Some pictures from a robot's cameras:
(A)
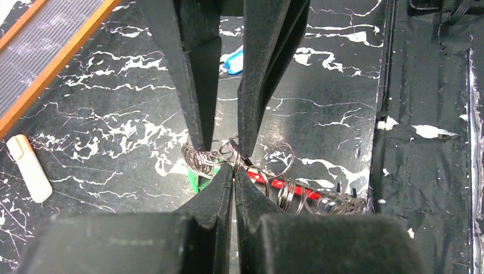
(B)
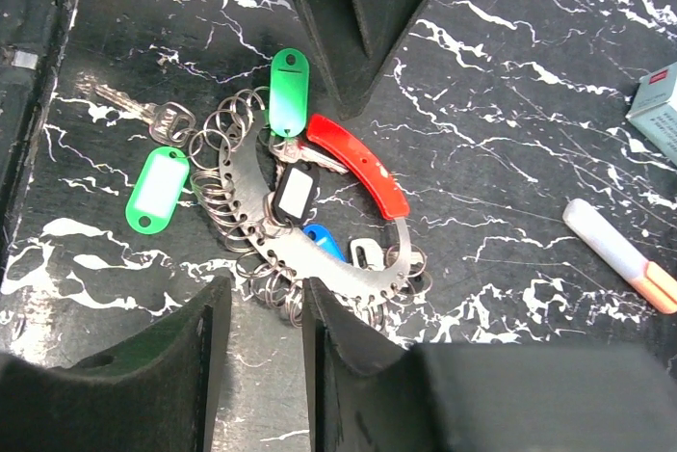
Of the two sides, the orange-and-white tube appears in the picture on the right.
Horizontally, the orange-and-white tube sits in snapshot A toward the left.
